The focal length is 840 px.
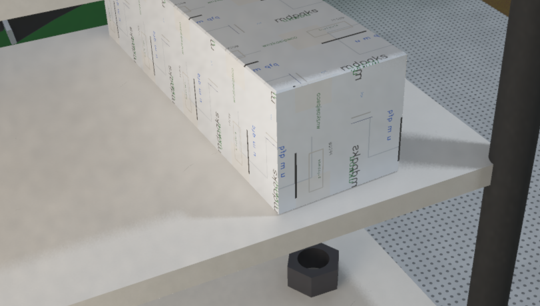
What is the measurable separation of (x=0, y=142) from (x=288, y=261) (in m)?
0.196

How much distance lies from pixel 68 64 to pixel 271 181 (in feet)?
0.638

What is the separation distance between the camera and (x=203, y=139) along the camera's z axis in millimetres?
437

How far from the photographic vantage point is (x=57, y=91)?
48.3 centimetres

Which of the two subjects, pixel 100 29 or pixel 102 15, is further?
pixel 102 15

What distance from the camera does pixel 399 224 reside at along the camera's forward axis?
1.048 m

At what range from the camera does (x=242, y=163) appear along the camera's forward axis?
1.317 ft

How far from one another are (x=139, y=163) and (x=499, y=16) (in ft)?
4.129

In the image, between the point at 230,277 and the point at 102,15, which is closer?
the point at 230,277

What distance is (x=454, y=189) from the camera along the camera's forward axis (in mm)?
407

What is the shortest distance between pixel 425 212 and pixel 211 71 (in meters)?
0.712

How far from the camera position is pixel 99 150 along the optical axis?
43.0cm

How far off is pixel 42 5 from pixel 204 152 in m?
0.168

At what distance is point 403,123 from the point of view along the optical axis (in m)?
0.445

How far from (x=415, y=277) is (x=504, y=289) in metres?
0.523

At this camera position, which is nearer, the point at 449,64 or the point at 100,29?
the point at 100,29

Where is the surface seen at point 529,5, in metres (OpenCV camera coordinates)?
(0.112, -0.063, 0.360)

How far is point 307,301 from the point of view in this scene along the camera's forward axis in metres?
0.530

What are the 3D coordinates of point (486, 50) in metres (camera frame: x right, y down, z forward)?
(0.372, -0.176, 1.437)

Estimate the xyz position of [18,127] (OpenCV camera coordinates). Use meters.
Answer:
(-0.136, -0.014, 0.451)

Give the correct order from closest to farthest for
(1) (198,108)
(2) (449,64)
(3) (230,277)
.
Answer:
1. (1) (198,108)
2. (3) (230,277)
3. (2) (449,64)

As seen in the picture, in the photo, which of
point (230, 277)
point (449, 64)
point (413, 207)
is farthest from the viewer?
point (449, 64)

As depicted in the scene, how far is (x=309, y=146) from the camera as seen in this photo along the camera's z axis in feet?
1.214
